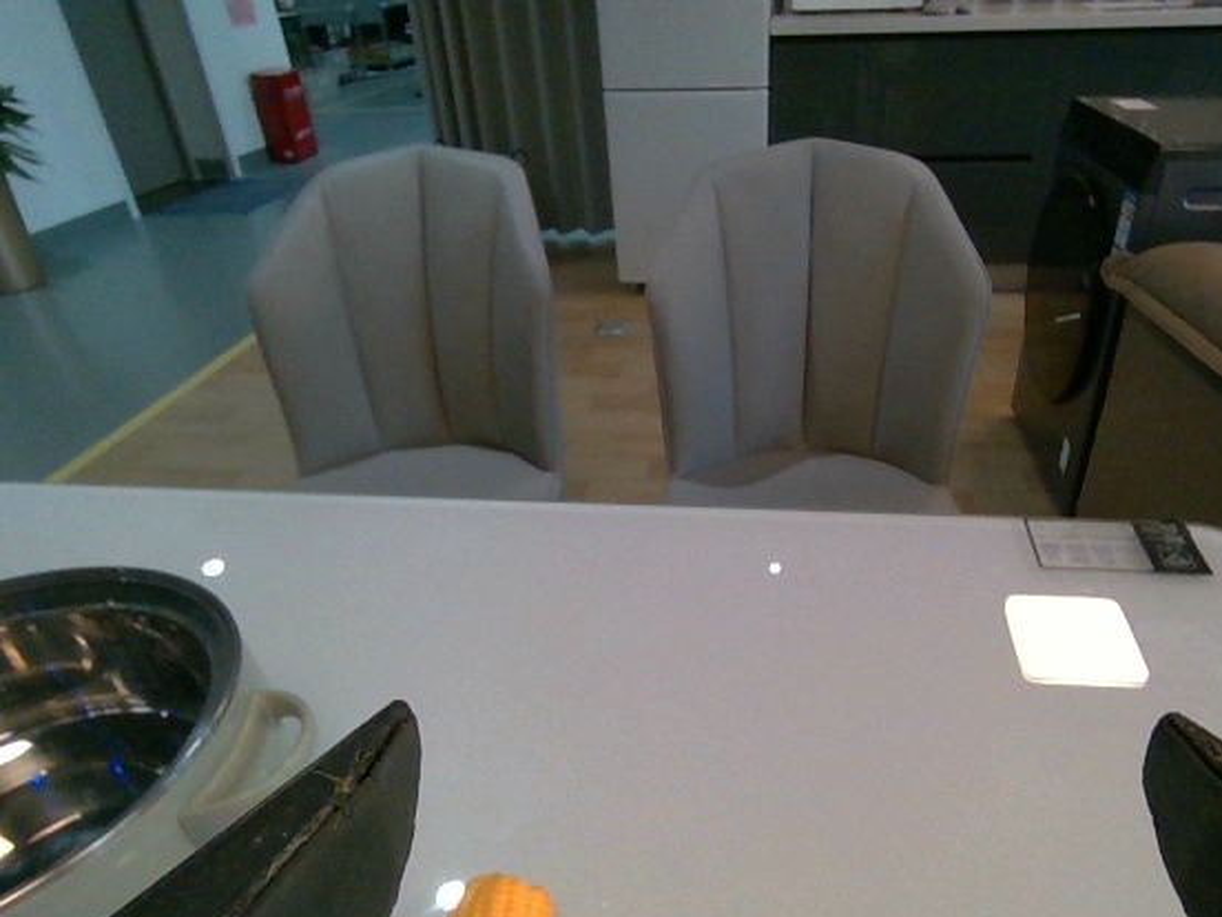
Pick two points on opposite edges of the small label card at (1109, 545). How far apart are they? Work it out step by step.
Physical span ≈ 13.9 cm
Endpoints: (1032, 544), (1196, 547)
Span in pixels = √((1196 - 1032)² + (547 - 544)²) = 164 px
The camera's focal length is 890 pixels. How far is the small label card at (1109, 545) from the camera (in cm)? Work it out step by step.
Distance from the camera = focal length · physical span / span in pixels = 890 · 13.9 / 164 = 75.4 cm
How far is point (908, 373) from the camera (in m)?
1.185
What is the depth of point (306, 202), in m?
1.192
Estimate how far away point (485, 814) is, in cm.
51.7
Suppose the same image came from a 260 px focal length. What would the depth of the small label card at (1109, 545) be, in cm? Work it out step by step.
Distance from the camera = focal length · physical span / span in pixels = 260 · 13.9 / 164 = 22.0 cm
